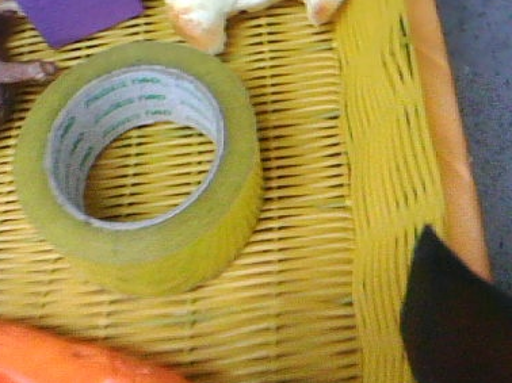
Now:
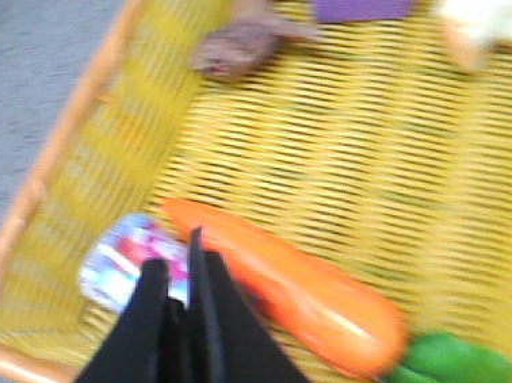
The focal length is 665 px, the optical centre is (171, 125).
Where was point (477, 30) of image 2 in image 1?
[204, 11]
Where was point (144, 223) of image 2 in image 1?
out of view
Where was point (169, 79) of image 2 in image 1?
out of view
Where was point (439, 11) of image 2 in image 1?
out of view
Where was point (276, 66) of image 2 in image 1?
[26, 111]
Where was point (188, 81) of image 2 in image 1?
out of view
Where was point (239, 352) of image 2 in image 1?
on the gripper
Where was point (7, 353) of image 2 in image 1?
out of view
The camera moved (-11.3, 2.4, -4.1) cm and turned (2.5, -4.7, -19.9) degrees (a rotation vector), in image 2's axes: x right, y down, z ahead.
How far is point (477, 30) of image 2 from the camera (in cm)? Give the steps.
Same point in image 1: (204, 11)
Lens distortion: small
With the camera's turn undone = (204, 11) rotated by (-2.5, 4.7, 19.9) degrees = (290, 67)
Parallax in x = 290 - 477 = -187 px
Pixels from centre = 290 - 171 = 119 px
Depth = (focal length × move right - pixels from centre × move ahead) / parallax = (665 × (-11.3) - 119 × (-4.1)) / (-187) = (-7514.5 - (-487.9)) / (-187) = -7026.6 / (-187) = 37.6 cm
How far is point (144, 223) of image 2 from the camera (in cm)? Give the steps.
Same point in image 1: out of view, so can't triangulate
Depth by eye ≈ 31.3 cm
